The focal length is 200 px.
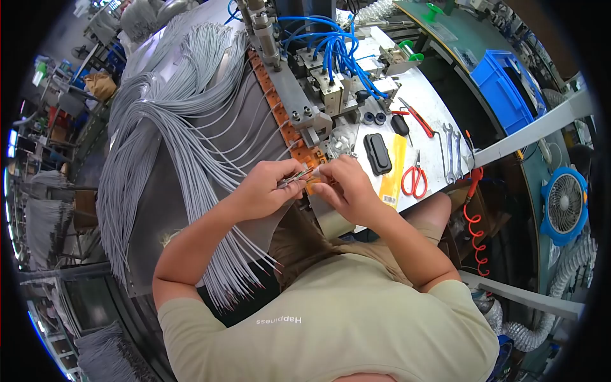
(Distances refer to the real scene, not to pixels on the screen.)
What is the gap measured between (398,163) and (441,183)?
0.150m

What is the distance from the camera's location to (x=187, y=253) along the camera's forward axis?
27.5 centimetres

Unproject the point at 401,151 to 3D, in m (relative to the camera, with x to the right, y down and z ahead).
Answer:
(0.261, -0.112, 0.475)

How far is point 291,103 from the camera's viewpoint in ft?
0.969

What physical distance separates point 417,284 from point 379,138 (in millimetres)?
354

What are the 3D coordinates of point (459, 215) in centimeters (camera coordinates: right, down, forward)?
(88.0, 12.2, 85.2)

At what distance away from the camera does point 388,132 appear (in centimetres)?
48.6

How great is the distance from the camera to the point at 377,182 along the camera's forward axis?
18.39 inches

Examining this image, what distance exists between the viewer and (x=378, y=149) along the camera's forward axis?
45.5 cm

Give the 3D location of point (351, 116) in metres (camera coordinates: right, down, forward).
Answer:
(0.126, -0.209, 0.495)

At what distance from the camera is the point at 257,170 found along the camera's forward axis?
10.53 inches

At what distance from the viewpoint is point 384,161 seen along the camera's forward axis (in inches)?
17.69

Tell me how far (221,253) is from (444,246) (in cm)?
97.3

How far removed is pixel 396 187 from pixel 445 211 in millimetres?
268

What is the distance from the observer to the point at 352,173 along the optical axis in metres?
0.286

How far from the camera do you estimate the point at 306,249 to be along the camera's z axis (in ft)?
1.787

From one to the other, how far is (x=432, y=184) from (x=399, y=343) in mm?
441

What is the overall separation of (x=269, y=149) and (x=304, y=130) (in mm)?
89
